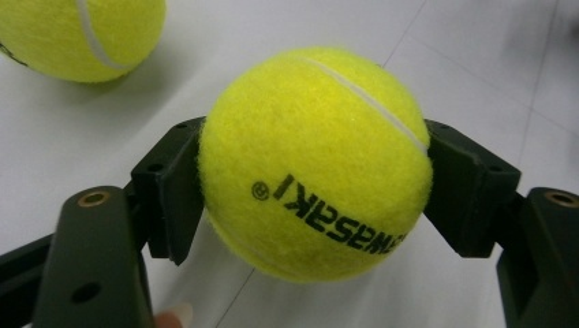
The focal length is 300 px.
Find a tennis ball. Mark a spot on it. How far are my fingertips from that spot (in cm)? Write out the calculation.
Where the fingertips would meet: at (302, 151), depth ≈ 10.8 cm
Tennis ball: at (316, 168), depth ≈ 5.5 cm
Ahead = object depth - fingertip depth = 5.5 - 10.8 = -5.3 cm
Right of the fingertips ≈ 0.0 cm
Down from the fingertips ≈ 0.6 cm
Total distance = √(ahead² + right² + down²) = √((-5.3)² + 0.0² + 0.6²) = 5.3 cm
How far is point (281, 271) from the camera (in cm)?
6.7
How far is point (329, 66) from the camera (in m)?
0.062
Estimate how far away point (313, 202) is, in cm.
5.6
